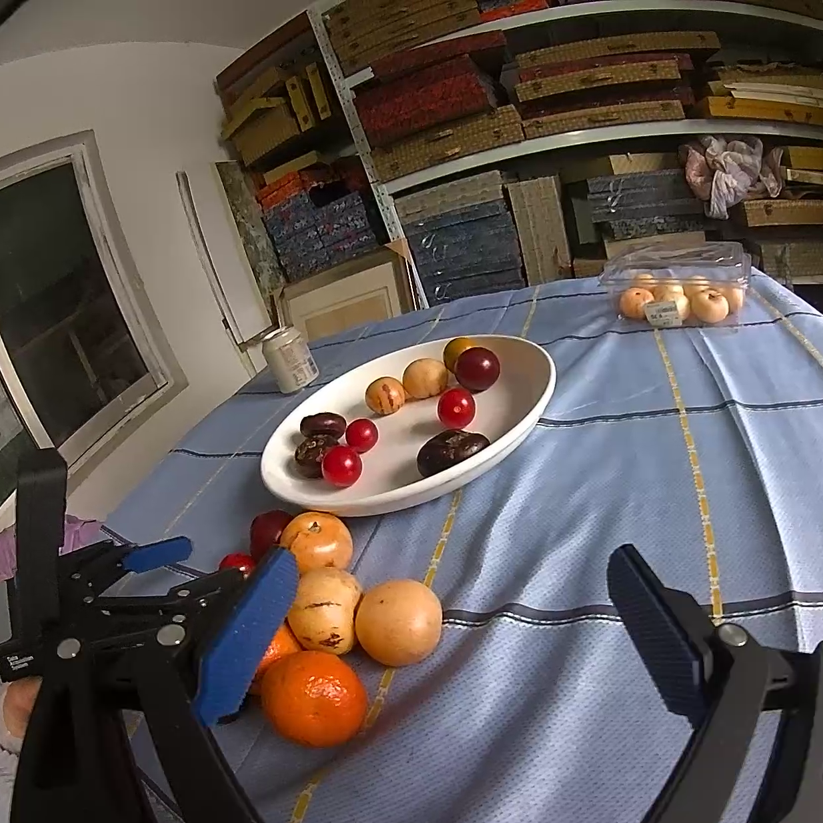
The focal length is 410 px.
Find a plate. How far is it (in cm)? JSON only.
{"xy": [511, 407], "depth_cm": 32.6}
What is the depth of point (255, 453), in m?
0.429
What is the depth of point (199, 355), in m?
1.324
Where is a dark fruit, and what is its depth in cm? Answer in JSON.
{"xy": [451, 447], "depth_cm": 25.8}
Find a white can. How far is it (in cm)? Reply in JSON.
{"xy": [285, 350], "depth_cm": 52.7}
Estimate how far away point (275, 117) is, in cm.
117.6
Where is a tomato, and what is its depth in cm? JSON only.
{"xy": [455, 407], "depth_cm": 30.7}
